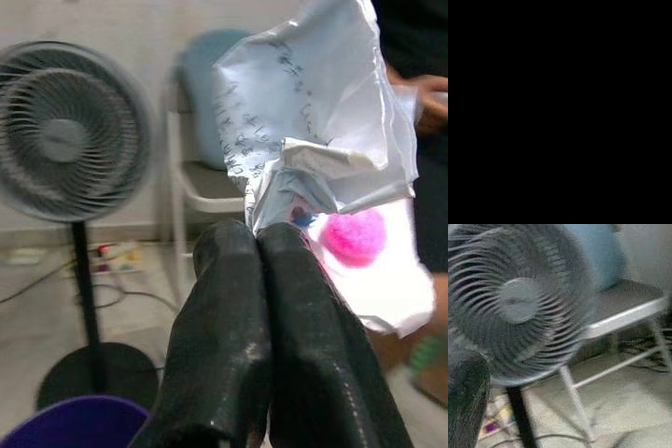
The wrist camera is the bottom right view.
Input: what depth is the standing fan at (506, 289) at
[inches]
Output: 20.5in.
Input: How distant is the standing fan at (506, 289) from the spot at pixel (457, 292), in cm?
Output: 6.5cm.
